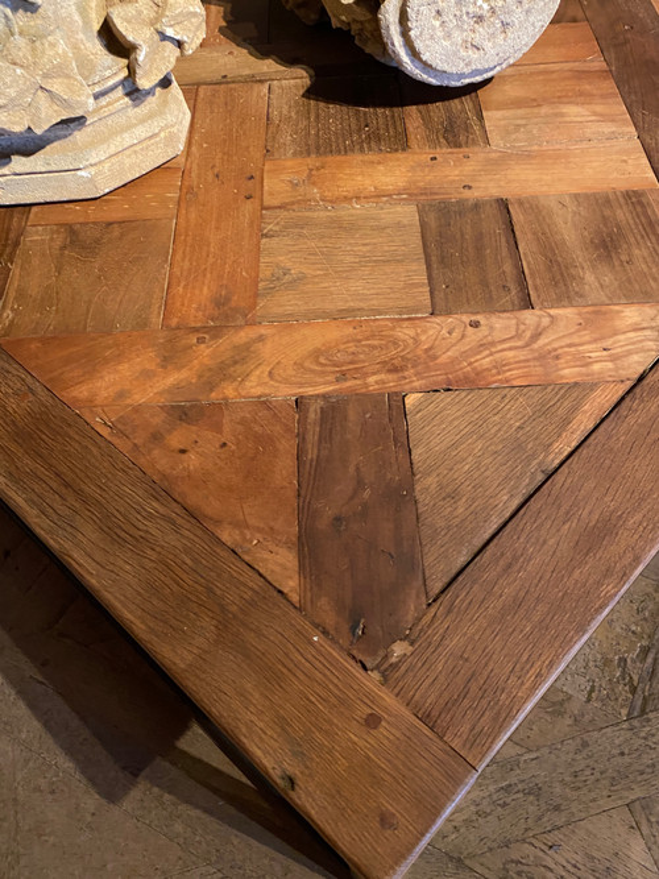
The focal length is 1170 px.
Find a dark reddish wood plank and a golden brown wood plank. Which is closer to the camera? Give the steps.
Dark reddish wood plank: at (357, 522), depth ≈ 93.5 cm
Golden brown wood plank: at (456, 174), depth ≈ 118.1 cm
Compare the depths: 93.5 < 118.1
Closer: dark reddish wood plank
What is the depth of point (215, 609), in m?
0.887
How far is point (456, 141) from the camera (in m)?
1.216
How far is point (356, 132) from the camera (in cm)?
123.0
